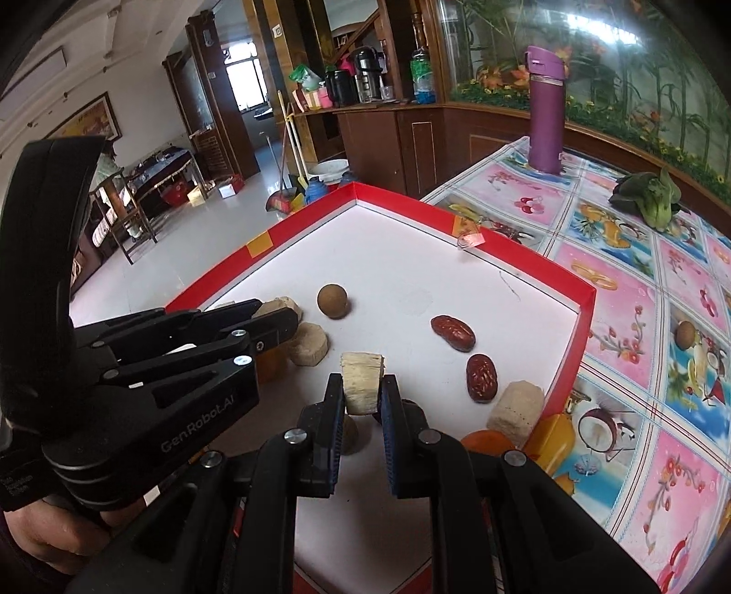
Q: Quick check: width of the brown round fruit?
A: 0.8 in wide.
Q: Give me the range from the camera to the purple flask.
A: It's roughly 11.1 in from the lens.
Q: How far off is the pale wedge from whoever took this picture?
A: Roughly 4.6 in.
